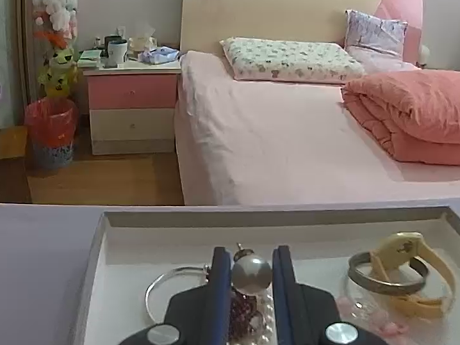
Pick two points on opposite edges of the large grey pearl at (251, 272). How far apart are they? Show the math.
Real size ≈ 1.4 cm
Edges: (251, 253), (251, 295)
Apparent size = 295 − 253 = 42 px
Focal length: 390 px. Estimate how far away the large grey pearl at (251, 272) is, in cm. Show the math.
Distance from the camera = focal length × real size / apparent size = 390 × 1.4 / 42 = 13.0 cm
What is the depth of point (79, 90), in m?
1.85
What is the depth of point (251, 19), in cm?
201.9
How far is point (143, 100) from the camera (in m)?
1.81
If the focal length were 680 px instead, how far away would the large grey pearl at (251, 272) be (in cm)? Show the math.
Distance from the camera = focal length × real size / apparent size = 680 × 1.4 / 42 = 22.7 cm
